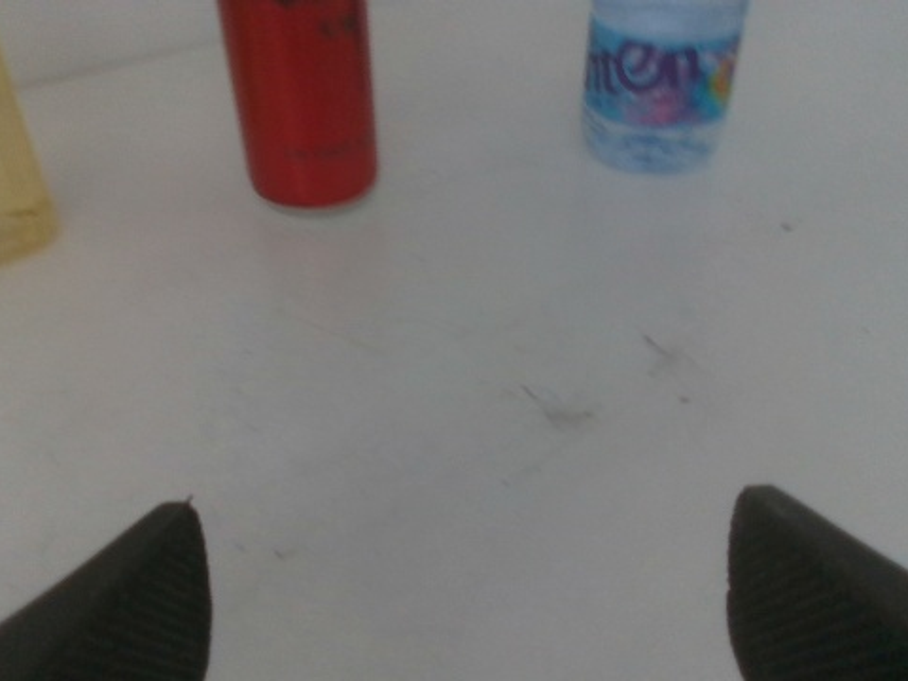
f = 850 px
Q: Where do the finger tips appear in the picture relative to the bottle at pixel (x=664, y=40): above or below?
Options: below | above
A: below
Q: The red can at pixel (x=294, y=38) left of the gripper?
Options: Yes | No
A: Yes
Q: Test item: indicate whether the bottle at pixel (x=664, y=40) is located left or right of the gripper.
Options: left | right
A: right
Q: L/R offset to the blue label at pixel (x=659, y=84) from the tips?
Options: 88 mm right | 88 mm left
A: 88 mm right
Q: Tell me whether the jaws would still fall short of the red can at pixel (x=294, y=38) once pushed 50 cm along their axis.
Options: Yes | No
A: No
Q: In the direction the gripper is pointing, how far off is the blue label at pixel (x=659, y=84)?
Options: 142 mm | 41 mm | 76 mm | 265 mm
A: 265 mm
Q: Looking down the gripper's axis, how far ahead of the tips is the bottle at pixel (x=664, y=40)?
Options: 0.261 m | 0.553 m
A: 0.261 m
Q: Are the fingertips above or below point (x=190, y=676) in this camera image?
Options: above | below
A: above
